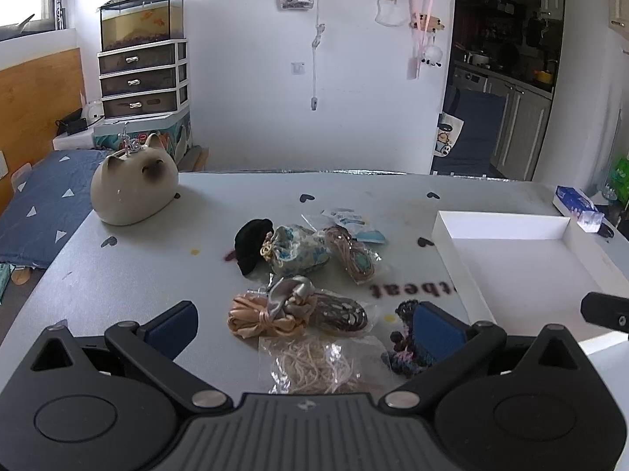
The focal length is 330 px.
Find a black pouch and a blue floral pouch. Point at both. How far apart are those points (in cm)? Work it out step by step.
Black pouch: pixel (254, 244), depth ≈ 42.1 cm
Blue floral pouch: pixel (300, 250), depth ≈ 39.6 cm
Offset in the image plane ≈ 6.0 cm
Depth offset = 42.1 - 39.6 = 2.5 cm
Distance = √(offset in the image plane² + depth offset²) = √(6.0² + 2.5²) = 6.5 cm
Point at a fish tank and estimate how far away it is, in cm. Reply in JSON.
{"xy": [142, 25], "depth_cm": 93.0}
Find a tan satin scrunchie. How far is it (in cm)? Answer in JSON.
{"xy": [258, 318], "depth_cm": 32.2}
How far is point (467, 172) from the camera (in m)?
1.62
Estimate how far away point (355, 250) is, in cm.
44.0
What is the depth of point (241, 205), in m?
0.56
